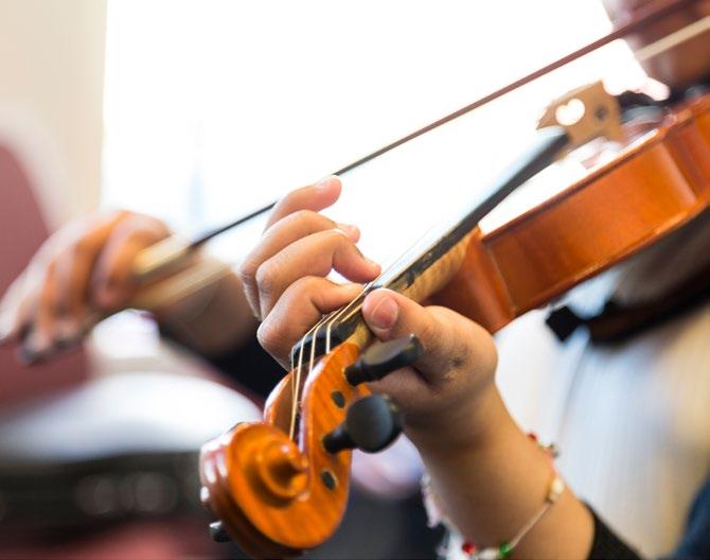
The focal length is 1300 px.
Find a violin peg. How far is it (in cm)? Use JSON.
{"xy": [384, 360], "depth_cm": 57.2}
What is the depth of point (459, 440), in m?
0.768
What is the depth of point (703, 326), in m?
0.855
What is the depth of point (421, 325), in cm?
65.8
